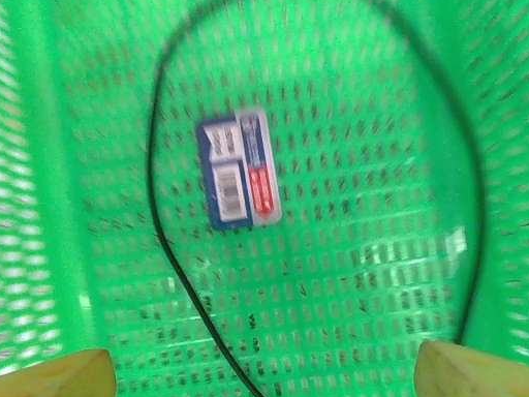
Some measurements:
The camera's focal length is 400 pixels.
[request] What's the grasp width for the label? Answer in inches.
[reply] about 1.3in
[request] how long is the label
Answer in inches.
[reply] about 2.1in
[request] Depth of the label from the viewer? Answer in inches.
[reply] about 7.5in
